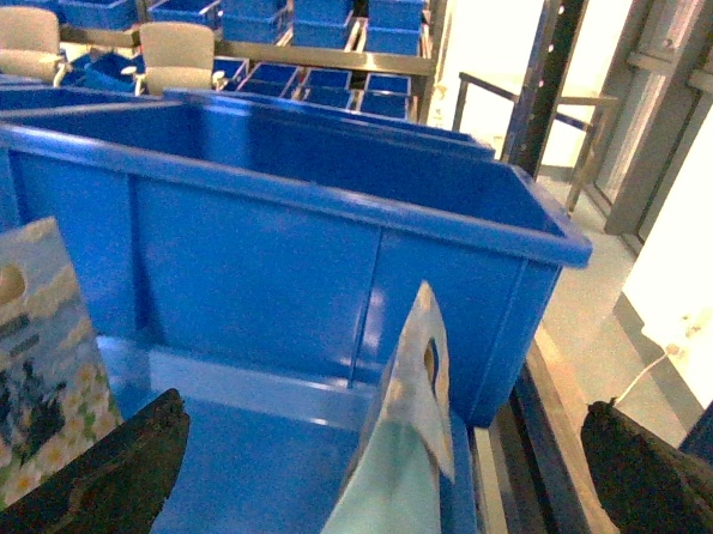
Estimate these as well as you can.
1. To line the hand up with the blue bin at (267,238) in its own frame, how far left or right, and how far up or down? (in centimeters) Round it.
In the gripper's own frame, pointing the fingers straight at the blue bin at (267,238) calls for a shift of 6 centimeters to the left and 6 centimeters down.
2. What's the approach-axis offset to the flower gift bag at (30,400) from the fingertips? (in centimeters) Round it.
13 centimeters ahead.
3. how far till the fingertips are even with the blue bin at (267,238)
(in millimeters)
Roughly 230 millimeters ahead of the tips.
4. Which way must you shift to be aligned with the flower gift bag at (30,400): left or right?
Easy: left.
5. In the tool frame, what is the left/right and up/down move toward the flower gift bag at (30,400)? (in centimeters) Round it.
Aligning the claw with the flower gift bag at (30,400) in the gripper's frame takes 19 centimeters to the left and 12 centimeters down.
